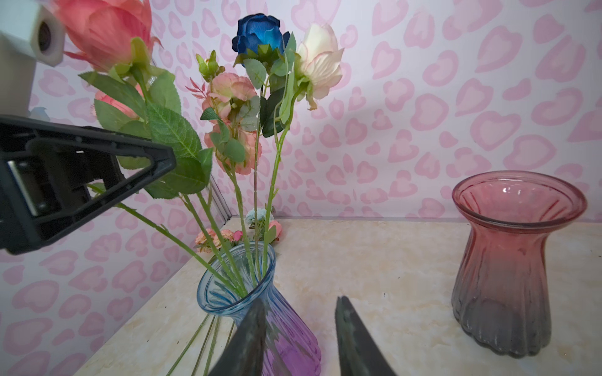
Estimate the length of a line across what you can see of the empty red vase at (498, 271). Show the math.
Real size ~ 22.4 cm
Edge pixels: (479, 343), (527, 172)
Size in pixels = sqrt((527 - 479)**2 + (343 - 172)**2) = 178 px
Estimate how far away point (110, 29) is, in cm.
16.3
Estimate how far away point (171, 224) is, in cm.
77.4
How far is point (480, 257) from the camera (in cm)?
25.1
